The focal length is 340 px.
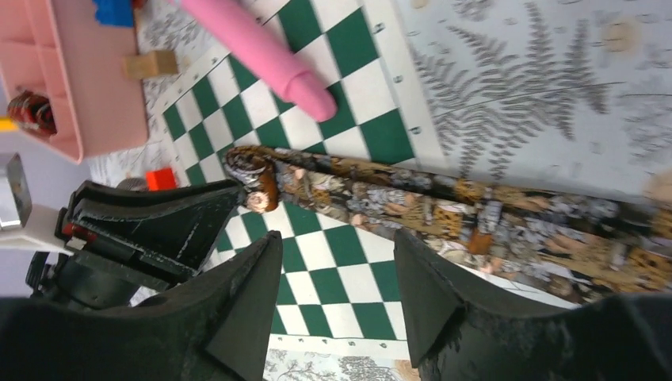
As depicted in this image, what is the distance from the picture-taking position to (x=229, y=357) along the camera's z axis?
0.081 metres

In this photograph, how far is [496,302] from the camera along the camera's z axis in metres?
0.070

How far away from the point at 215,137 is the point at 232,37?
5.04 inches

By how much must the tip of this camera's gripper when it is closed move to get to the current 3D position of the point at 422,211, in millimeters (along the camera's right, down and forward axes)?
(58, -6, 87)

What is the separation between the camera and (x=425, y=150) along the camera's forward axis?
240mm

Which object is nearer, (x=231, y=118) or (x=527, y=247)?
(x=527, y=247)

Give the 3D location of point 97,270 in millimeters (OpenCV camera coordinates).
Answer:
(-171, 54, 240)

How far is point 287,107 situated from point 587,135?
0.219 meters

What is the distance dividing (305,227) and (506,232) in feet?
0.595

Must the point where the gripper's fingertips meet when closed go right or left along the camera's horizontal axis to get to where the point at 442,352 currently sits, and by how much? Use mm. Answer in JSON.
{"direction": "right", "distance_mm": 25}

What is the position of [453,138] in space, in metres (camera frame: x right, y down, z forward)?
(0.076, -0.037, 0.227)

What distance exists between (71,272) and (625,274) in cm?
35.7

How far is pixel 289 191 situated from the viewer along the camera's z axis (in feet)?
1.022

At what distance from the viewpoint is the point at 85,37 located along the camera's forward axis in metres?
0.359

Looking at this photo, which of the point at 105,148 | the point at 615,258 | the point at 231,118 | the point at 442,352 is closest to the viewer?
the point at 442,352

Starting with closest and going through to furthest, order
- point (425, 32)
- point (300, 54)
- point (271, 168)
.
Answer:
point (425, 32) → point (300, 54) → point (271, 168)

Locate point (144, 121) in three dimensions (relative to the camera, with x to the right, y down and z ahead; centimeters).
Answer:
(-25.4, -9.4, 44.3)

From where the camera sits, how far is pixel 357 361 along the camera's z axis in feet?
1.113

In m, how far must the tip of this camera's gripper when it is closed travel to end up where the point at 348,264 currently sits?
0.167

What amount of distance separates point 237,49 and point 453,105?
0.174 meters

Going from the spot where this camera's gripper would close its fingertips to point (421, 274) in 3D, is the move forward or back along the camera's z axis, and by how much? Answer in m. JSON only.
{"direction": "back", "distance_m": 0.049}

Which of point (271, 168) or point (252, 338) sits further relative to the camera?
point (271, 168)

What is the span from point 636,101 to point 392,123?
0.445 ft

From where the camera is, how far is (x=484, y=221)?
0.682 ft

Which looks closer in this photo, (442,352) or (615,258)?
(442,352)

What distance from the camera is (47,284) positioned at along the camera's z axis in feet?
0.818

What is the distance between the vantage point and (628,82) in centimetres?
17.0
